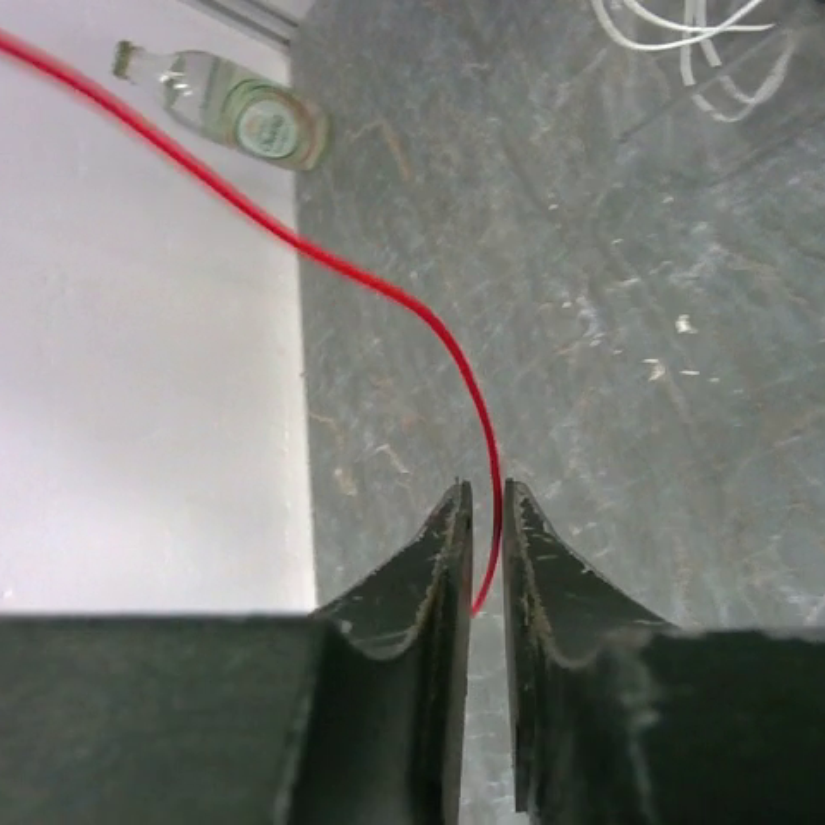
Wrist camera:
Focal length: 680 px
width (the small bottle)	6.3 centimeters
